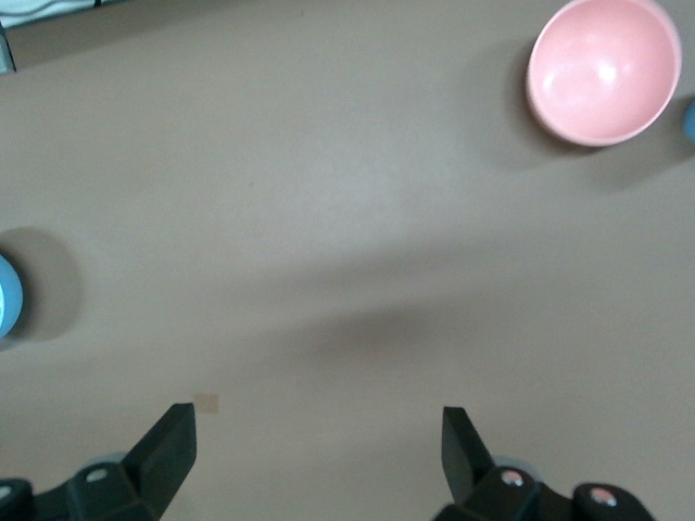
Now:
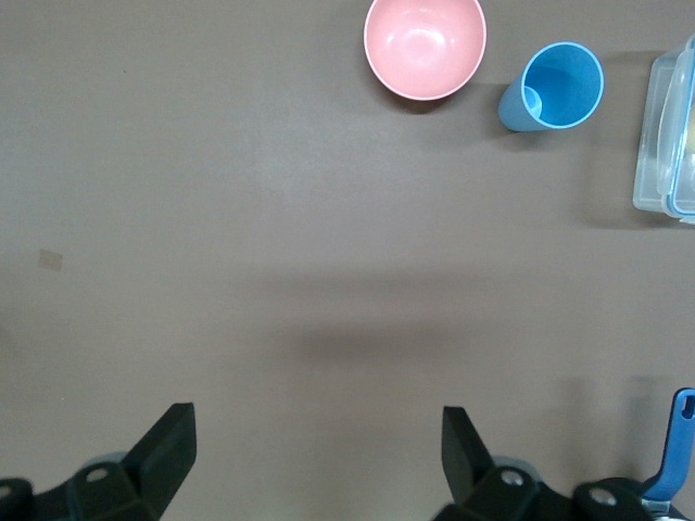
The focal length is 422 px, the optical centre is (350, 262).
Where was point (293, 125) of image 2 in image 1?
[448, 199]
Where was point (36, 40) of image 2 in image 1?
[156, 175]
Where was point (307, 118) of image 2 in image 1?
[463, 189]
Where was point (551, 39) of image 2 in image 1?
out of view
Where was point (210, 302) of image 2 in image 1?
[389, 414]
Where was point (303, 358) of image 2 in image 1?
[507, 456]
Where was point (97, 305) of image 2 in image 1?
[265, 442]
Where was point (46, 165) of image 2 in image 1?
[185, 303]
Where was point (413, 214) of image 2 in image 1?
[604, 268]
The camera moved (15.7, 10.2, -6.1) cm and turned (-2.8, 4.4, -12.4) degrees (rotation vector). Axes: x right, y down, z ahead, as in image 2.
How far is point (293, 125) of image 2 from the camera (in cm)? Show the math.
In image 1: (448, 199)
Lens distortion: small
Corrected for the turn = (448, 199) rotated by (2.8, -4.4, 12.4) degrees = (428, 198)
Shift in x = 428 - 293 = 135 px
Pixels from centre = 428 - 350 = 78 px
Depth = (focal length × move right - pixels from centre × move ahead) / shift = (422 × 15.7 - 78 × (-6.1)) / 135 = (6625.4 - (-475.8)) / 135 = 7101.2 / 135 = 52.6 cm
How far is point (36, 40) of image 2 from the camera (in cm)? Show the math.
In image 1: (156, 175)
Lens distortion: small
Corrected for the turn = (156, 175) rotated by (2.8, -4.4, 12.4) degrees = (140, 104)
Shift in x = 140 - 36 = 104 px
Pixels from centre = 140 - 350 = -210 px
Depth = (focal length × move right - pixels from centre × move ahead) / shift = (422 × 15.7 - (-210) × (-6.1)) / 104 = (6625.4 - 1281) / 104 = 5344.4 / 104 = 51.4 cm
